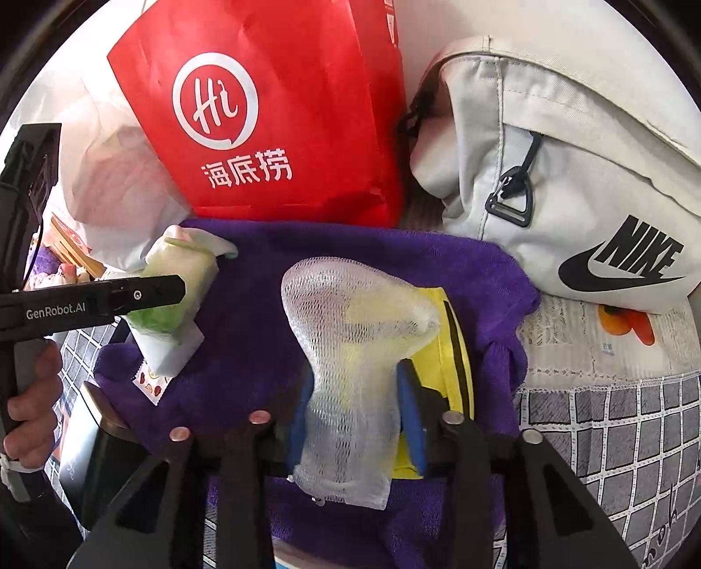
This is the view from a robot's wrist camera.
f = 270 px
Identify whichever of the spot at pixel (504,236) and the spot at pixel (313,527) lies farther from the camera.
spot at pixel (504,236)
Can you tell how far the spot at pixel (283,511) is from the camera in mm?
119
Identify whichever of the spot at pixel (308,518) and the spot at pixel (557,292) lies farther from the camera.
spot at pixel (557,292)
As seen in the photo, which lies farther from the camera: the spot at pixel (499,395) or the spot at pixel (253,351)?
spot at pixel (253,351)
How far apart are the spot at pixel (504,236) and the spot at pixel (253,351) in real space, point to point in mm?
199
